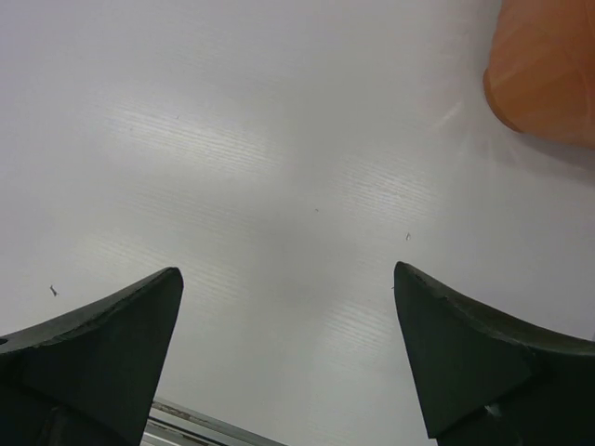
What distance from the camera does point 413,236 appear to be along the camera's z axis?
351 mm

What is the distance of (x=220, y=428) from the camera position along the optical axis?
14.84 inches

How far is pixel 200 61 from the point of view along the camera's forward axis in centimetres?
36.0

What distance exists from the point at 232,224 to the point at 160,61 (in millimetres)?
177

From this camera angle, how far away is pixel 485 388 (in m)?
0.08

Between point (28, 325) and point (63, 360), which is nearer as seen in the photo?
point (63, 360)

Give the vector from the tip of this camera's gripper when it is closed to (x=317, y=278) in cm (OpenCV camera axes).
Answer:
(2.3, 3.2, 21.1)

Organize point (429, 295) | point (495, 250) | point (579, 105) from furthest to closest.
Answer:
point (495, 250) > point (579, 105) > point (429, 295)

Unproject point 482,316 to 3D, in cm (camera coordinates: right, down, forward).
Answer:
(4.5, 2.2, 8.9)

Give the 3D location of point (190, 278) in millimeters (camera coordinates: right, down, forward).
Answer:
(-110, 53, 371)

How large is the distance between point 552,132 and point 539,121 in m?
0.01

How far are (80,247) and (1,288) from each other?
0.10 metres

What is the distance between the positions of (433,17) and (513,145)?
0.14 meters

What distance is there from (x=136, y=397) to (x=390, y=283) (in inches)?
11.13

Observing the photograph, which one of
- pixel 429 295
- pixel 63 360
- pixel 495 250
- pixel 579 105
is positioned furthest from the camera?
pixel 495 250

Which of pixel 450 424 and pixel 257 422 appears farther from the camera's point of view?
pixel 257 422

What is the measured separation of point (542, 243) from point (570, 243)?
0.98 inches

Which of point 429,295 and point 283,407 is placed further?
point 283,407

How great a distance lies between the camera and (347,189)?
0.35 m

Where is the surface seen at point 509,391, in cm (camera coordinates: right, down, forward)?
(3.9, 3.1, 6.7)

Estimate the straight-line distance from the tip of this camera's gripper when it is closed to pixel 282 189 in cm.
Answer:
21.7

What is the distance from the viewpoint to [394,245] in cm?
35.3

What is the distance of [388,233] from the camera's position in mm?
353

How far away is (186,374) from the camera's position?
1.237 feet

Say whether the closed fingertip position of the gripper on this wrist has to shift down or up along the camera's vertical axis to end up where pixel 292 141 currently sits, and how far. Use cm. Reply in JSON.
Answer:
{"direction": "up", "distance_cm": 10.1}

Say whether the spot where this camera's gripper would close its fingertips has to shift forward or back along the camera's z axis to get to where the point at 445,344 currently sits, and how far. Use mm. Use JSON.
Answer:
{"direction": "back", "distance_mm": 53}

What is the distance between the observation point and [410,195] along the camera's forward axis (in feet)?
1.15
